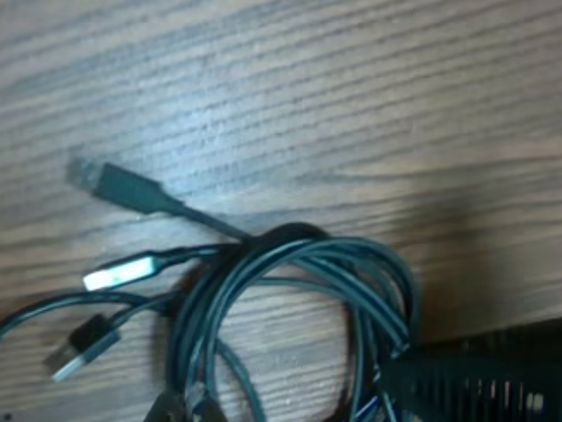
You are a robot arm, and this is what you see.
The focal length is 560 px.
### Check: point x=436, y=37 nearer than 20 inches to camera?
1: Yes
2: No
1: Yes

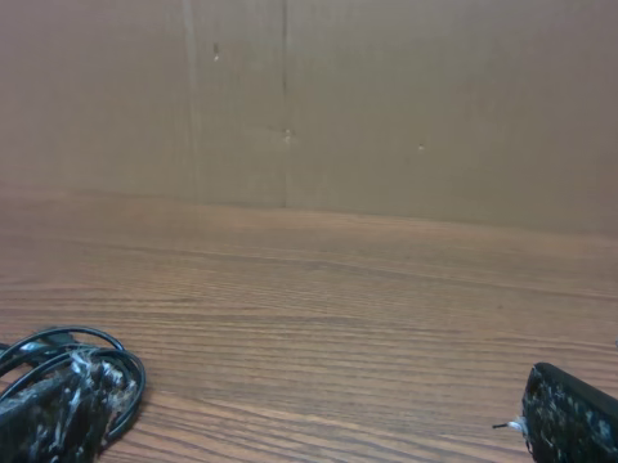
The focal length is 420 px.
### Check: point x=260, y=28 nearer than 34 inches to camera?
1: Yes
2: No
1: Yes

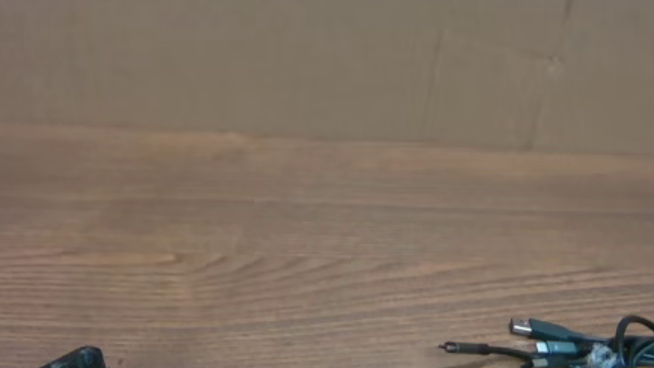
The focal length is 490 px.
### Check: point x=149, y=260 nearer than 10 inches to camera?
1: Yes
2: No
2: No

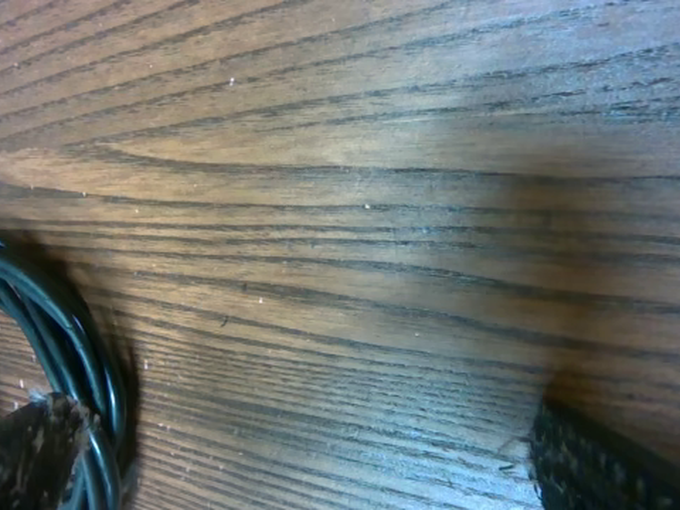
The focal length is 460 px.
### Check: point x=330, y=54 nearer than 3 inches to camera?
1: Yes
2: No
2: No

